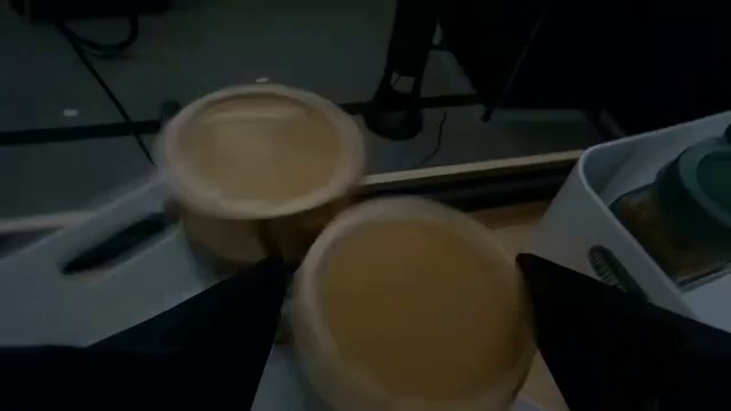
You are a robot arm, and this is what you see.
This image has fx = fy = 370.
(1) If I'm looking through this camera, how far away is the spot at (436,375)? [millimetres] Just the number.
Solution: 81
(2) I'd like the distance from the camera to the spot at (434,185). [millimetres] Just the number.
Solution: 245
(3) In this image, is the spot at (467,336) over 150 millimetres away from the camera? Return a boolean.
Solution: False
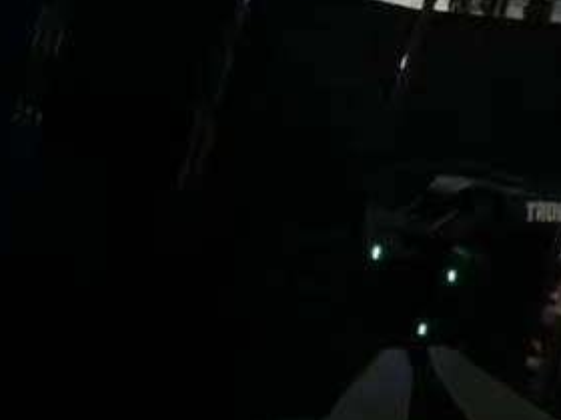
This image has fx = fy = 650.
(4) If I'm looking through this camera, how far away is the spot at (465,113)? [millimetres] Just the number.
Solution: 1494
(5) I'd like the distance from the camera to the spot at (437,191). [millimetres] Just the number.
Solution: 592
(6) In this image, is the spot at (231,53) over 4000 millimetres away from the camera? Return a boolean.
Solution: False
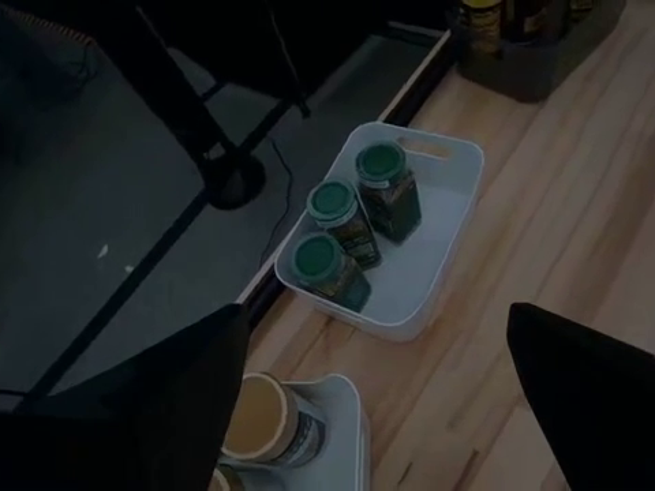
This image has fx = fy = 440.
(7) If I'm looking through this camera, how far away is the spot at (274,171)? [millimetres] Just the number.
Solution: 1710
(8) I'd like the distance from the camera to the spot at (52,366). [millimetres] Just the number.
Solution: 1553
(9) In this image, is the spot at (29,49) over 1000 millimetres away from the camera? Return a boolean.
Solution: True
